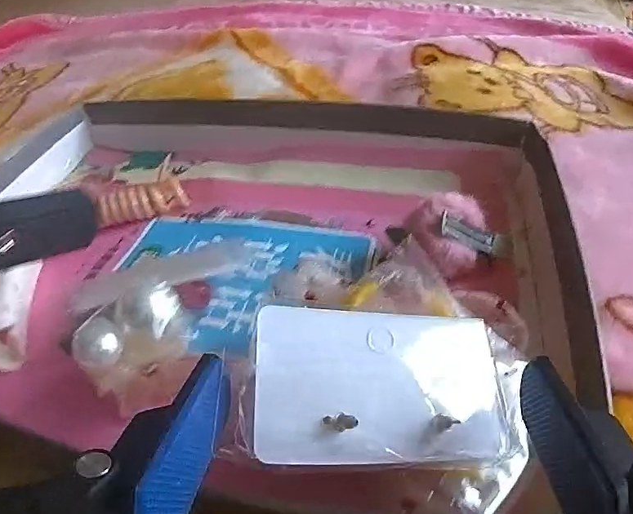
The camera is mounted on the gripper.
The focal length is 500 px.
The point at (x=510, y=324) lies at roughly sixteen centimetres from the camera.
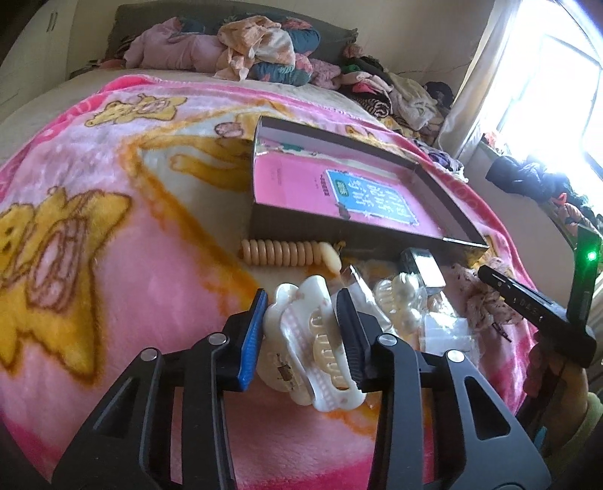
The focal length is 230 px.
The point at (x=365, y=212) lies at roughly twenty-six centimetres from the camera.
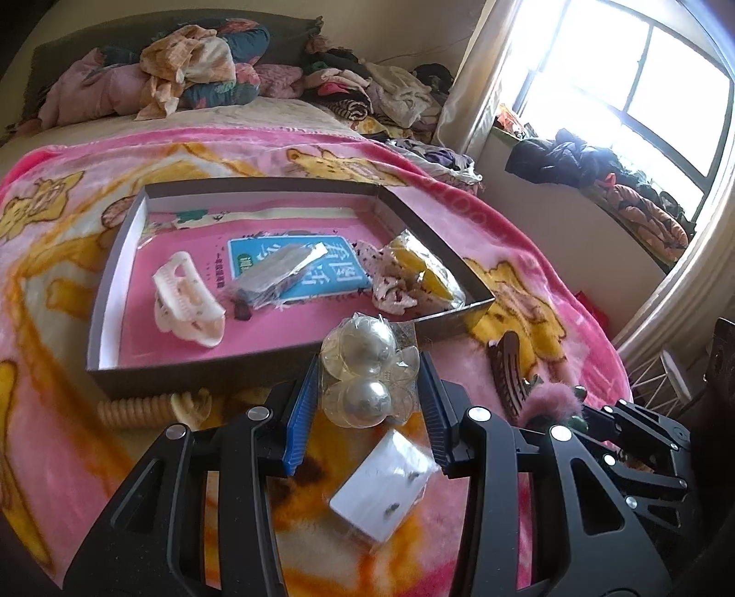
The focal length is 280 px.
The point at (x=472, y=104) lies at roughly one hundred forty centimetres from the camera.
